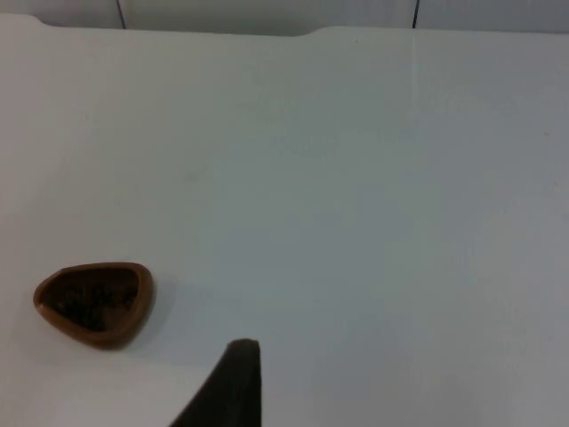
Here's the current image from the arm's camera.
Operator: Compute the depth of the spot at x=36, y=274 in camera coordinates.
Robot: 47.8 centimeters
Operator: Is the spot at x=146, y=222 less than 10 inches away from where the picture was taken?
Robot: no
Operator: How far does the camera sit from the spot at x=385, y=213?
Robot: 51.0 centimeters
